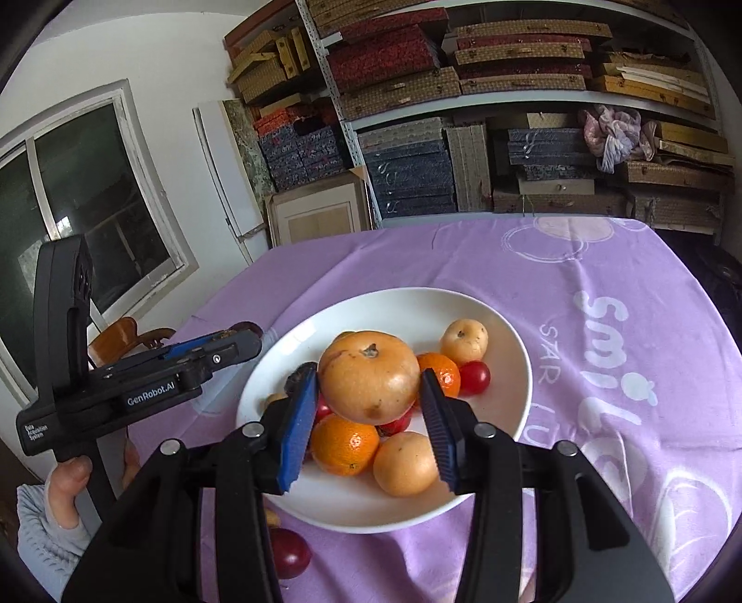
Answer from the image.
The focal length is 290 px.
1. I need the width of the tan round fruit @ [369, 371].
4.3 centimetres
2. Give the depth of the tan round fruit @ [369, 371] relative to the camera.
11.2 centimetres
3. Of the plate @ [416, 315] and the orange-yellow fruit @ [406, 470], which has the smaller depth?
the orange-yellow fruit
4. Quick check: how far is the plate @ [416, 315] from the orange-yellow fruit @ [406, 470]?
18.3 centimetres
